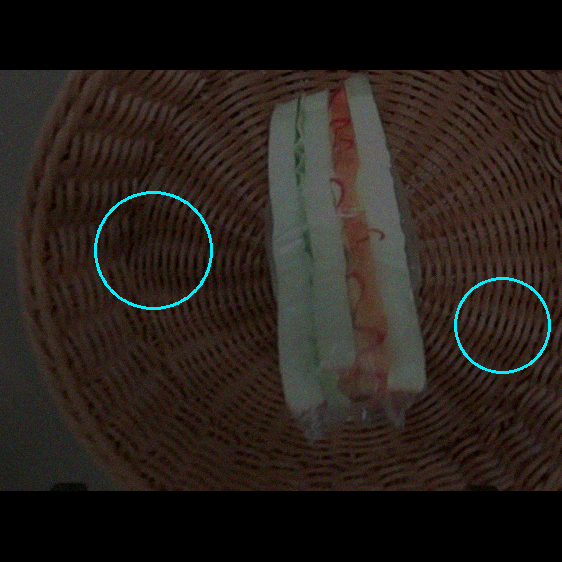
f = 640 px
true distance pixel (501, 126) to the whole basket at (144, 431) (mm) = 229
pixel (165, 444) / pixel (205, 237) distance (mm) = 106
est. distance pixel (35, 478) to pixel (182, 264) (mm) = 163
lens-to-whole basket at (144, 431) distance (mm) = 323
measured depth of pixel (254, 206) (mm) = 306
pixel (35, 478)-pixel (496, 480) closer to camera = pixel (496, 480)
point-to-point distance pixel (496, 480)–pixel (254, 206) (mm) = 176
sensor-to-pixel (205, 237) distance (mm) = 318
